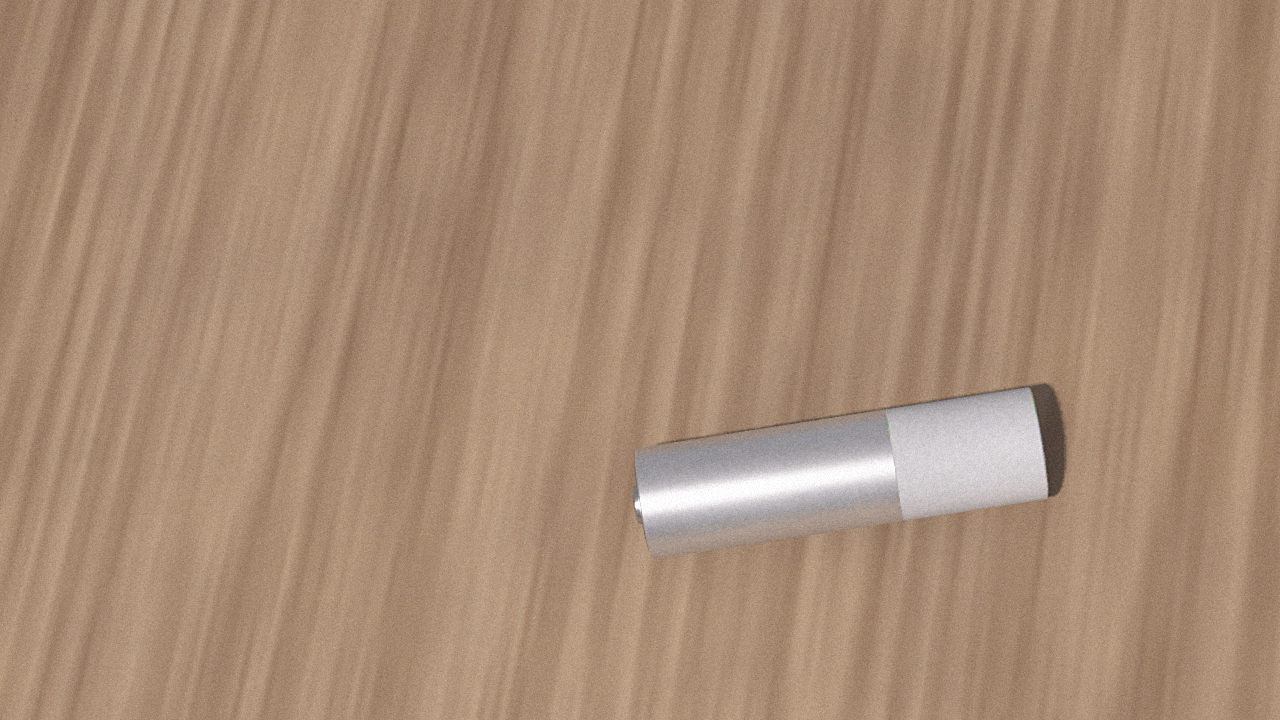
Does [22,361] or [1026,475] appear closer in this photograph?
[1026,475]

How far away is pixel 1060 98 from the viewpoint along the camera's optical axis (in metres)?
0.51

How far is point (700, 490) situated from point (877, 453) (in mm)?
29

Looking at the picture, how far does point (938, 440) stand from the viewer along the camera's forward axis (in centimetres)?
47.1

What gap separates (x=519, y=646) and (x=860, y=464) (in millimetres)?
65

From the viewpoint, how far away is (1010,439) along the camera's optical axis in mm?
470

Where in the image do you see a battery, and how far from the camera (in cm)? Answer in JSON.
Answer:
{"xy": [840, 473], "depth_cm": 47.2}

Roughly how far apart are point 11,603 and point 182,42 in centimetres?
10.7

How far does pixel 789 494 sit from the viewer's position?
473 mm

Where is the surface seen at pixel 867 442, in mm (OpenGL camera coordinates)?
(36, -13, -473)

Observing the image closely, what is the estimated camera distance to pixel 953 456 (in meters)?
0.47

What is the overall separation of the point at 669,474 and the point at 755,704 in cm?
4.0

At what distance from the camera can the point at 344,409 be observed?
506 mm

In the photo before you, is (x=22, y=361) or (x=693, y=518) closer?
(x=693, y=518)

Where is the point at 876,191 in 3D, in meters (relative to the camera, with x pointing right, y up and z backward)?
(0.040, 0.029, -0.508)

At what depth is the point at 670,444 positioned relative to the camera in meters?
0.48

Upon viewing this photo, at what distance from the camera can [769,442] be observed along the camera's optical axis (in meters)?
0.48
